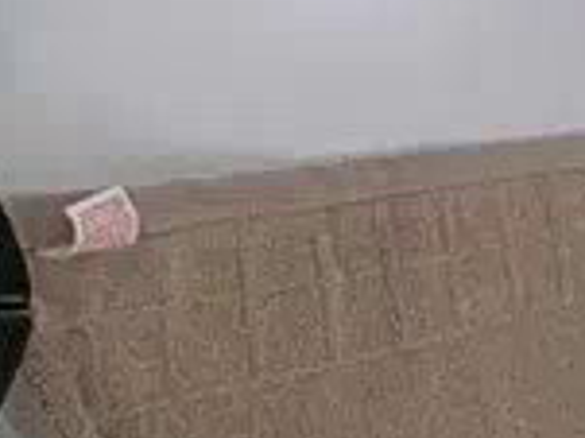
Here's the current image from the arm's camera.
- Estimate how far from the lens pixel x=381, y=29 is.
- 338 mm or so.
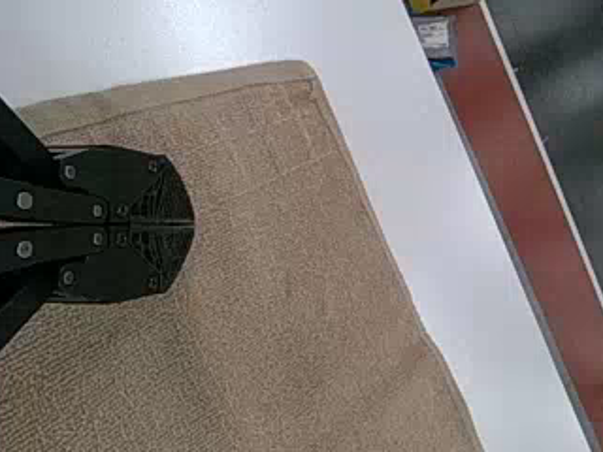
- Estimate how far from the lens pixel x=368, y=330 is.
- 274 mm or so.
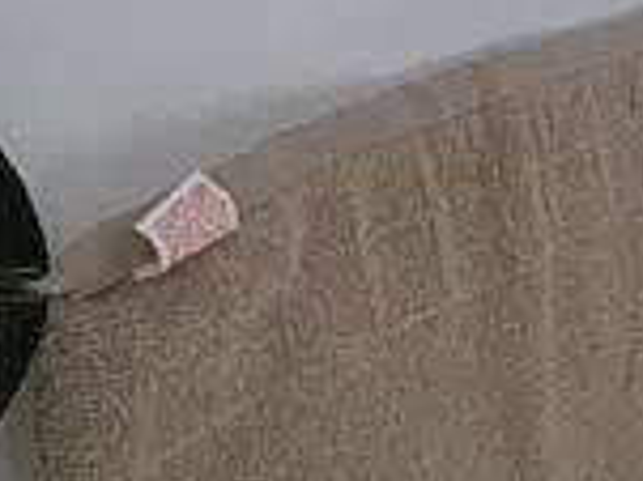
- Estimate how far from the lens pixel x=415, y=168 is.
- 298 mm or so.
